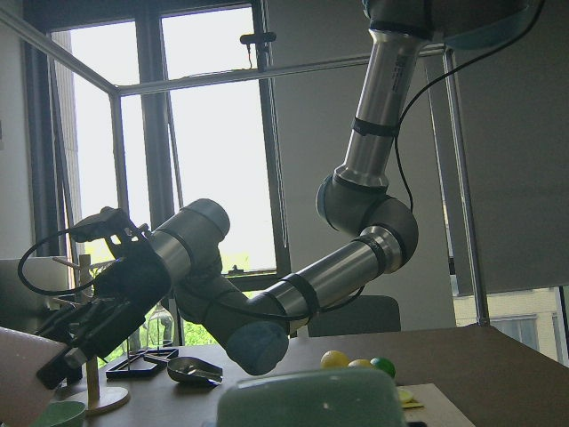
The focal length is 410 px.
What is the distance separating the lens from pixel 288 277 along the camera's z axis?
620mm

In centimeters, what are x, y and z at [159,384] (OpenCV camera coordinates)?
(-31.3, 42.2, 103.3)

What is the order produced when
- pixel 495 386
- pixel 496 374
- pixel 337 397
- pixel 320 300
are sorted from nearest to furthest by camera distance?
pixel 337 397 → pixel 320 300 → pixel 495 386 → pixel 496 374

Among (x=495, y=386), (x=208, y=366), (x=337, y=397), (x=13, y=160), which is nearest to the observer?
(x=337, y=397)

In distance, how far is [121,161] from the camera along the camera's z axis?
1.47 metres

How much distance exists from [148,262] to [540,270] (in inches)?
97.85

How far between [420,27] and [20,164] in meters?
2.92

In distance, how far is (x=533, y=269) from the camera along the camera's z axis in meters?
2.38

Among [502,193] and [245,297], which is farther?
[502,193]

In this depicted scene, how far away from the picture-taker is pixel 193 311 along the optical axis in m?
0.59

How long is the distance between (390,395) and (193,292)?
1.633 feet

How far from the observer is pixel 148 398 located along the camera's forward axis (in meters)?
0.95

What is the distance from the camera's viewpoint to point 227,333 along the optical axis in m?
0.56

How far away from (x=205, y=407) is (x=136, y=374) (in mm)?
356

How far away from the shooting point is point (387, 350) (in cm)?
113.7

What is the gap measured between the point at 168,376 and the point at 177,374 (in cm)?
10.2

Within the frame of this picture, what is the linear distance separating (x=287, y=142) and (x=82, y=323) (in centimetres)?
226.3

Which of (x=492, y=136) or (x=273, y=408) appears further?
(x=492, y=136)

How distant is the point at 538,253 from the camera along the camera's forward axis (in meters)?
2.37

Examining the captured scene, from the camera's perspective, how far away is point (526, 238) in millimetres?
2385

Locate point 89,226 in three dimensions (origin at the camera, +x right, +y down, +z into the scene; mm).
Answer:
(-251, 13, 531)

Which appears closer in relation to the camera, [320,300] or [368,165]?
[320,300]

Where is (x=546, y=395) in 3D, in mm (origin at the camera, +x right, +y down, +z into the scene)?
(480, 329, 754)
